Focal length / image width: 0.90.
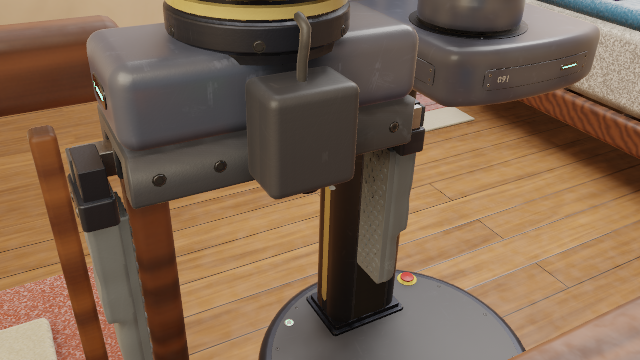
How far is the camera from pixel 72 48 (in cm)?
40.9

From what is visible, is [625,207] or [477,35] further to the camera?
[625,207]

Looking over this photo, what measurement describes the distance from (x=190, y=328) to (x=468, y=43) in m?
1.21

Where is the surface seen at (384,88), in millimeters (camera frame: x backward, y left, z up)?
(-213, -24, 34)

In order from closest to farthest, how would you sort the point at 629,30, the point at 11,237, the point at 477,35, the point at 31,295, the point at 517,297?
the point at 477,35 < the point at 31,295 < the point at 517,297 < the point at 11,237 < the point at 629,30

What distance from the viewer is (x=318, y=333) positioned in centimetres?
127.4

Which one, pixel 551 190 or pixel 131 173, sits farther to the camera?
pixel 551 190

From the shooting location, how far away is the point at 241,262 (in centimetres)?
187.7

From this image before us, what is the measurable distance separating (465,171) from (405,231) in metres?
0.54

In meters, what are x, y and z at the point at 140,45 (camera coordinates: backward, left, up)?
(-0.183, 0.057, 0.043)

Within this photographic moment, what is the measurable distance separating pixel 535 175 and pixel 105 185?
2.42m

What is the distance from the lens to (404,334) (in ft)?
4.19

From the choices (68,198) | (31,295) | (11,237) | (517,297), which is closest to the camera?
(68,198)

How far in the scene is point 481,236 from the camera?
2.03 m

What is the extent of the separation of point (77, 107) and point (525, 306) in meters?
2.28

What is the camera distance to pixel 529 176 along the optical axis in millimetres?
2403

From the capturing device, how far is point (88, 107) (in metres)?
2.88

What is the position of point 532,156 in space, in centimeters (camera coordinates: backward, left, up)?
(-255.5, -94.0, 10.4)

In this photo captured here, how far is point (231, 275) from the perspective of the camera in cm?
182.1

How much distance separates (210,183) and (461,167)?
7.698 ft

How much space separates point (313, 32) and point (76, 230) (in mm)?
378

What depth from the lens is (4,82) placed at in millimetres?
398
